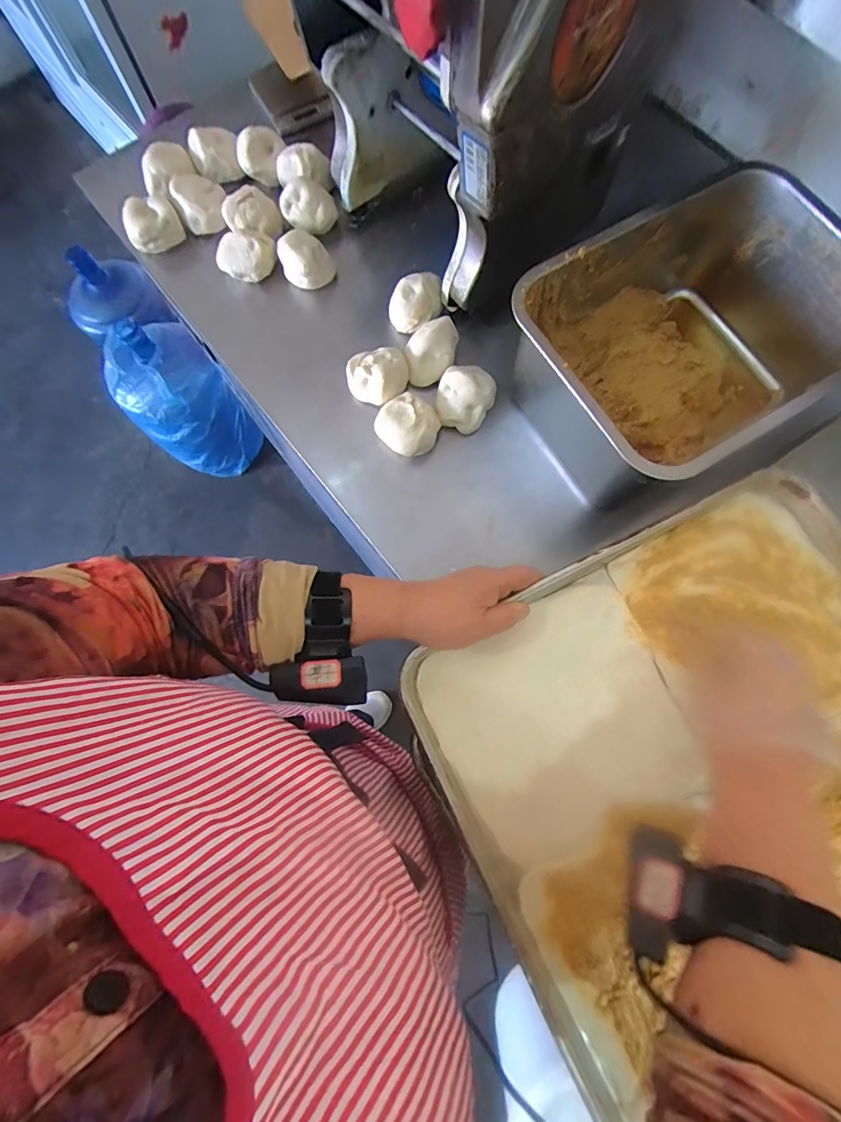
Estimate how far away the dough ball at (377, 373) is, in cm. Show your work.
Edge pixels: (346, 377), (409, 377)
Actual span ≈ 8.2 cm
Span in pixels = 409 − 346 = 63 px
Focal length ≈ 450 px
Distance from the camera = focal length × actual span ÷ span in pixels = 450 × 8.2 ÷ 63 = 58.6 cm
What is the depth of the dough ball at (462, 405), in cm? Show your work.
Edge pixels: (465, 365), (465, 436)
Actual span ≈ 8.9 cm
Span in pixels = 436 − 365 = 71 px
Distance from the camera = focal length × actual span ÷ span in pixels = 450 × 8.9 ÷ 71 = 56.4 cm
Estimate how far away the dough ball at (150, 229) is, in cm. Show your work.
Edge pixels: (123, 225), (183, 225)
Actual span ≈ 8.7 cm
Span in pixels = 183 − 123 = 60 px
Distance from the camera = focal length × actual span ÷ span in pixels = 450 × 8.7 ÷ 60 = 65.2 cm
